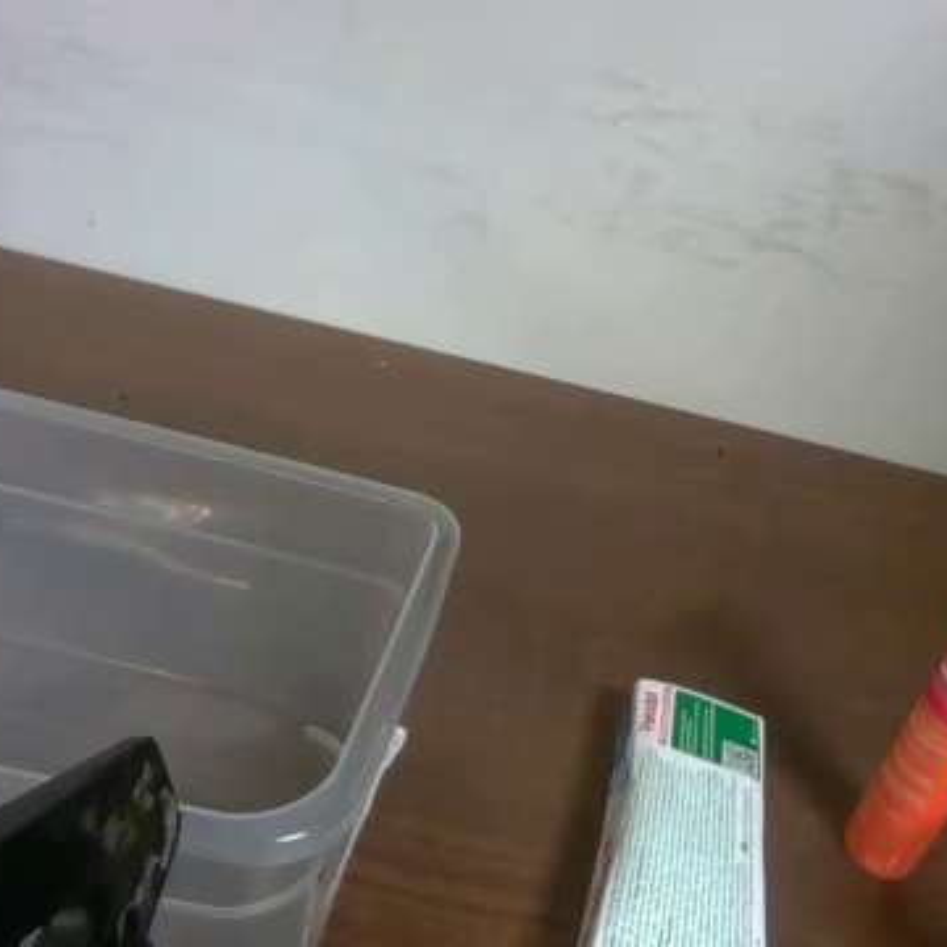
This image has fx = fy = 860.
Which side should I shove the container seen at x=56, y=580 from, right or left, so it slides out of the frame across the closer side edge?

right

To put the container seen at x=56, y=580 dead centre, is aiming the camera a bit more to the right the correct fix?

no

